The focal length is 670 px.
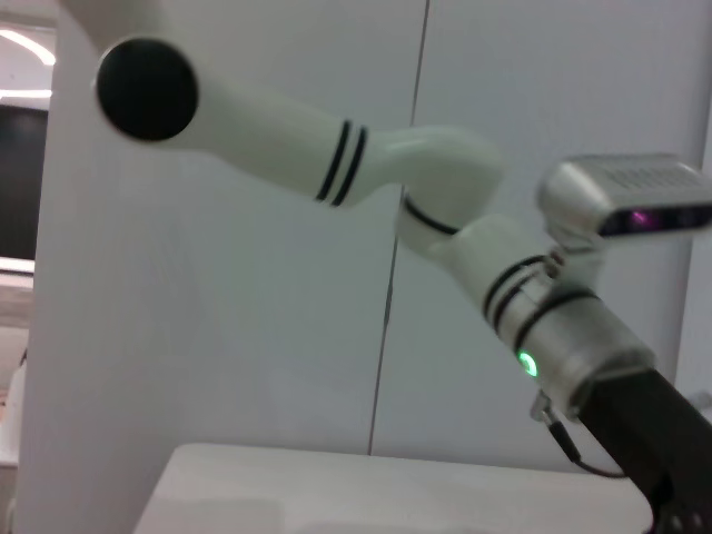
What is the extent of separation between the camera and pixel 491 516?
2.159 ft

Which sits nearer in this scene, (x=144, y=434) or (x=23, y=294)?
(x=144, y=434)

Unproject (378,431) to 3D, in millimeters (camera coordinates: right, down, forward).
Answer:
(18, 188, 780)

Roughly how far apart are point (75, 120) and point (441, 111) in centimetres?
39.1

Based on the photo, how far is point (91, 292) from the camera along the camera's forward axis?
724 millimetres

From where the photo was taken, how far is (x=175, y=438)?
0.748m

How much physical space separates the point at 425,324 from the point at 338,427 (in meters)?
0.155

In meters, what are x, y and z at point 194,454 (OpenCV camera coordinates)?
(-0.178, 0.195, 0.714)

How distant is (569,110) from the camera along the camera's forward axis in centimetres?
77.5

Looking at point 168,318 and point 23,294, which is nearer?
point 168,318

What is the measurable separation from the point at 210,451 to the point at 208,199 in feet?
0.889

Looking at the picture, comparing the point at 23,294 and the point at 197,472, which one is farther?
the point at 23,294

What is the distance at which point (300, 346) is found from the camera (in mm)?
758

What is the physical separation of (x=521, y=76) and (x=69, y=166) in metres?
0.501

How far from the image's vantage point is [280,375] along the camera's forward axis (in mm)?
758

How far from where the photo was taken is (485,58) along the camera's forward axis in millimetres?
760

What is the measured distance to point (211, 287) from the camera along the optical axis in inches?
29.15

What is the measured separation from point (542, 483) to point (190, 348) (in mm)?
423

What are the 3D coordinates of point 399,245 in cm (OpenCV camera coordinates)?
(4.1, -2.7, 76.5)

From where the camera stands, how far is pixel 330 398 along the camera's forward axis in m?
0.767

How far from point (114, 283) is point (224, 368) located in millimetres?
149
